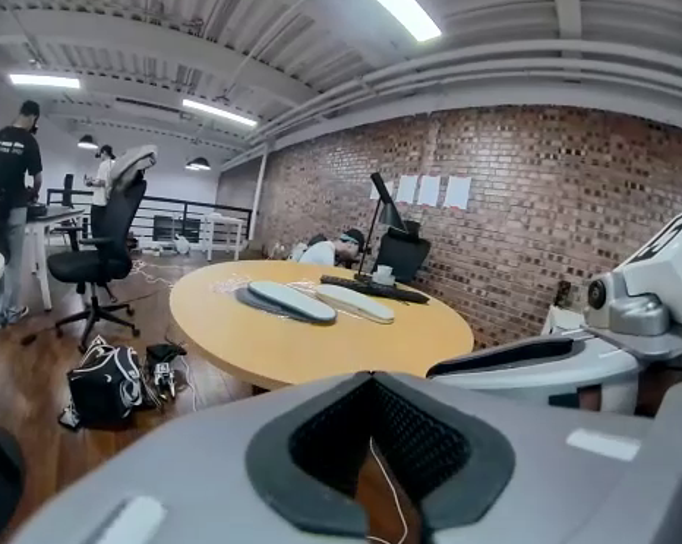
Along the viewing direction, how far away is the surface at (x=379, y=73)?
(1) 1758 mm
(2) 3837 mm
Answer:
1
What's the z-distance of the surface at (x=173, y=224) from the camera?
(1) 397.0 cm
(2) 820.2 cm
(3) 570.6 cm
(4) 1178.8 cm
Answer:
1
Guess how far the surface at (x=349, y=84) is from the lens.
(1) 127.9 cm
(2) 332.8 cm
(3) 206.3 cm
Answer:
3
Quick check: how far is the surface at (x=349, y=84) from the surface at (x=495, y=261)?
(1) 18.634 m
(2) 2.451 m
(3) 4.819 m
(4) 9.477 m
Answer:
2
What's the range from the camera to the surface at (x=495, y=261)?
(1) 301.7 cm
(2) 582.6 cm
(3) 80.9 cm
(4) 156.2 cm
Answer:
4
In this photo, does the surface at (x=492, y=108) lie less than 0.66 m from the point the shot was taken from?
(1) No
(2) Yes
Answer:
1
